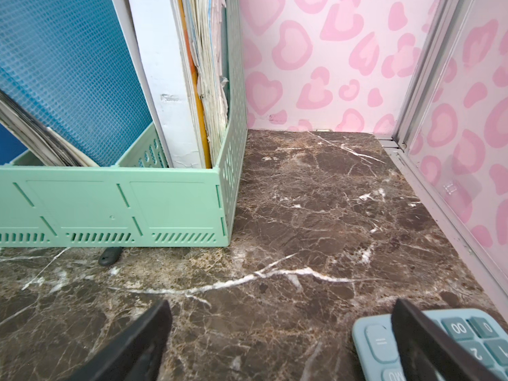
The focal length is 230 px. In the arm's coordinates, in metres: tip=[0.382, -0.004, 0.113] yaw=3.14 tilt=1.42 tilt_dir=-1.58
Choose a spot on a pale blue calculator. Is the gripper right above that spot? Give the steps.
Pale blue calculator: pixel (459, 329)
Where the gripper would land: below the picture
Gap right in the picture ≈ 0.141 m
Gap up in the picture ≈ 0.035 m
Picture right, in the arm's axes = (cos(yaw), sin(yaw)) = (cos(3.14), sin(3.14)) = (-1.000, 0.002)
Picture up, in the arm's axes = (-sin(yaw), cos(yaw)) = (-0.002, -1.000)
Move = gap right · picture right + gap up · picture up = 0.141 · (-1.000, 0.002) + 0.035 · (-0.002, -1.000) = (-0.141, -0.035) m
New position = tip + move = (0.382, -0.004) + (-0.141, -0.035) = (0.241, -0.039) m
Length of the move = √((-0.141)² + (-0.035)²) = 0.145 m
Lined up (within 0.02 m)? 0.145 ≥ 0.02, so no
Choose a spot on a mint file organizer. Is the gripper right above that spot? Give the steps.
Mint file organizer: pixel (91, 209)
Where the gripper would land: below the picture
Gap right in the picture ≈ -0.171 m
Gap up in the picture ≈ 0.107 m
Picture right, in the arm's axes = (cos(yaw), sin(yaw)) = (cos(3.14), sin(3.14)) = (-1.000, 0.002)
Picture up, in the arm's axes = (-sin(yaw), cos(yaw)) = (-0.002, -1.000)
Move = gap right · picture right + gap up · picture up = -0.171 · (-1.000, 0.002) + 0.107 · (-0.002, -1.000) = (0.171, -0.107) m
New position = tip + move = (0.382, -0.004) + (0.171, -0.107) = (0.553, -0.111) m
Length of the move = √(0.171² + (-0.107)²) = 0.202 m
Lined up (within 0.02 m)? 0.202 ≥ 0.02, so no
